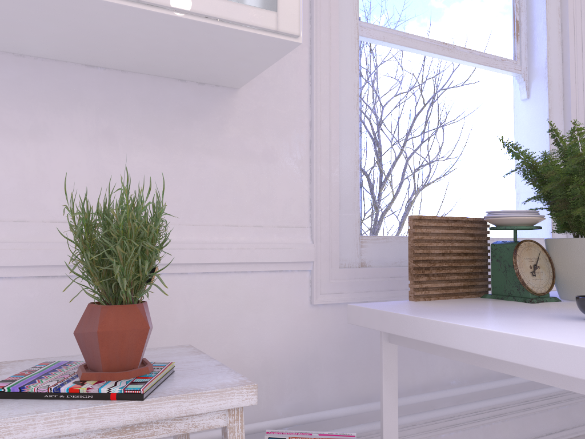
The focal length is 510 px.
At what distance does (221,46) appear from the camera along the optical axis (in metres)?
1.18

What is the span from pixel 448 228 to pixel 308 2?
85 cm

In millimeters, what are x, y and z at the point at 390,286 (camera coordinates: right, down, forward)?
(334, 227, 1729)

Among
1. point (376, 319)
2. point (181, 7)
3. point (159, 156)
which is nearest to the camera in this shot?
point (181, 7)

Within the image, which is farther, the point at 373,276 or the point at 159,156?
the point at 373,276

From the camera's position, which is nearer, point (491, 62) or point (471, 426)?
point (471, 426)

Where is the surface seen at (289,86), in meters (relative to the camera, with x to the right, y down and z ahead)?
(-0.01, -0.42, 1.59)

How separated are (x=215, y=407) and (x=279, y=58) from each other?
83cm

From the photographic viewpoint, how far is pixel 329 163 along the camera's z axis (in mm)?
1640

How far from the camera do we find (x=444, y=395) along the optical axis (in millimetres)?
1742

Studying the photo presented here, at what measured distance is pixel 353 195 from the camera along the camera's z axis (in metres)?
1.73

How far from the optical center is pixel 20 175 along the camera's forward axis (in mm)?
1226

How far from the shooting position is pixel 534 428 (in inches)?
79.3

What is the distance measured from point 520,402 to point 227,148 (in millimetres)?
1536

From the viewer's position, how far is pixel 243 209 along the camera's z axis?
1.50 meters

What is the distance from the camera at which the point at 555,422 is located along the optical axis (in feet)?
6.81

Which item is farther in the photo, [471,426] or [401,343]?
[471,426]

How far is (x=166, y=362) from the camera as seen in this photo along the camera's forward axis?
0.95 metres

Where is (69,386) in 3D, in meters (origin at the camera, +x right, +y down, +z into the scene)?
(-0.34, 0.26, 0.78)

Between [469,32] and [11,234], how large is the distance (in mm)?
1932

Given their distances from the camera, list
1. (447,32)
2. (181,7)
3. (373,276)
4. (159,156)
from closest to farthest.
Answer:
(181,7) < (159,156) < (373,276) < (447,32)

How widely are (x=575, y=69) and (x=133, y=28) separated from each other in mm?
2028

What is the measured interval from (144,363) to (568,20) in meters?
2.34
